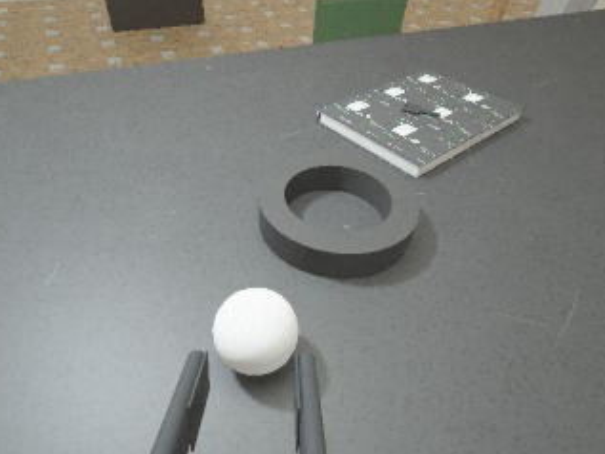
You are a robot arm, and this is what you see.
Question: Horizontal alignment with the roll of tape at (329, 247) requires moving which way, left or right?
Answer: Right.

Question: Horizontal alignment with the book requires moving which way, left or right?
Answer: Right.

Question: Horizontal alignment with the key requires moving which way, left or right?
Answer: Right.

Question: From the camera's perspective on the wrist, up or down to point at the roll of tape?
Answer: Up.

Question: Is the robot's tool lined up with the point at (254, 279), allowing 3.2 centimeters of error? True or false?
Answer: True.

Question: What is the depth value of the key? Roughly is fine.
Answer: ~39 centimeters.

Question: How far to go forward till I'm level with the ball? Roughly is fine.
Answer: ~3 centimeters.

Question: In the robot's wrist image, does the tool tip move up or down to aim at the book?
Answer: Up.

